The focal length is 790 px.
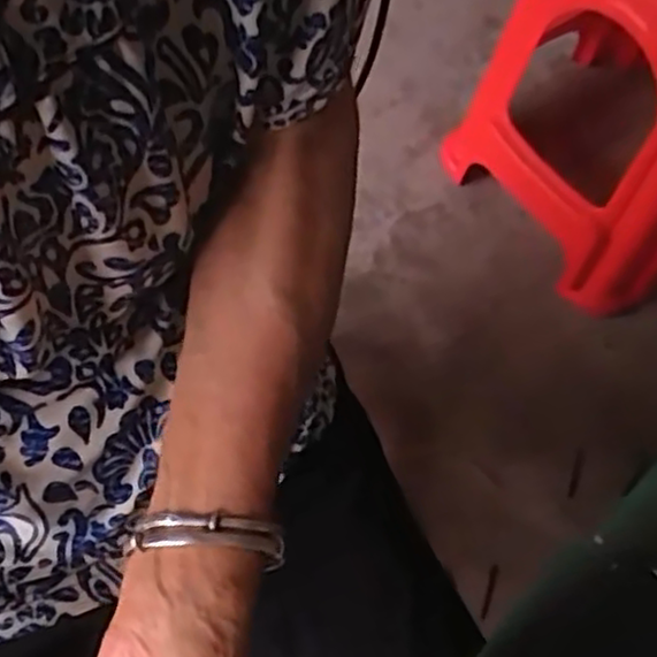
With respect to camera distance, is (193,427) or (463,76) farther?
(463,76)

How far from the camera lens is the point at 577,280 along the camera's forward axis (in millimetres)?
1122

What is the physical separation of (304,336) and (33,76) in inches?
5.85

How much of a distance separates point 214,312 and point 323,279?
0.162 feet

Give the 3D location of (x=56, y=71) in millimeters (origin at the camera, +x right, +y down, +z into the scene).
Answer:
(-79, -73, 231)

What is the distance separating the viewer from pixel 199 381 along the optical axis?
31.8 cm

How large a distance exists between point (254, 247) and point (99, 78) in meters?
0.11

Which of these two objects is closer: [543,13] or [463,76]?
[543,13]

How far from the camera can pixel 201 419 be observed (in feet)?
1.00

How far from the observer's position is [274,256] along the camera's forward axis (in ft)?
1.10

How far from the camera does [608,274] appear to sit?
3.658 feet

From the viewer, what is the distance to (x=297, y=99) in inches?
13.04

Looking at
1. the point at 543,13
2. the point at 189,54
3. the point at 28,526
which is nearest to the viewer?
the point at 189,54

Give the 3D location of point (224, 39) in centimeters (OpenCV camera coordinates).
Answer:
(-3.8, -10.3, 29.5)

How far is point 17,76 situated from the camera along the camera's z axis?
221 millimetres

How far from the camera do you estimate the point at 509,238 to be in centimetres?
122.9

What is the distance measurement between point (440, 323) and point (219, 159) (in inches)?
32.47

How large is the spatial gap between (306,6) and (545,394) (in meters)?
0.89

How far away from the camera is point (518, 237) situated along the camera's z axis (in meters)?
1.21

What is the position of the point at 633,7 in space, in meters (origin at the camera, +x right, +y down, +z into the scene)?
(0.322, -0.338, 0.901)

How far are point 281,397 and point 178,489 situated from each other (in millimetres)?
55

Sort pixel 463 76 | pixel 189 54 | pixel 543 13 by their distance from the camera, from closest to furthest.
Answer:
1. pixel 189 54
2. pixel 543 13
3. pixel 463 76
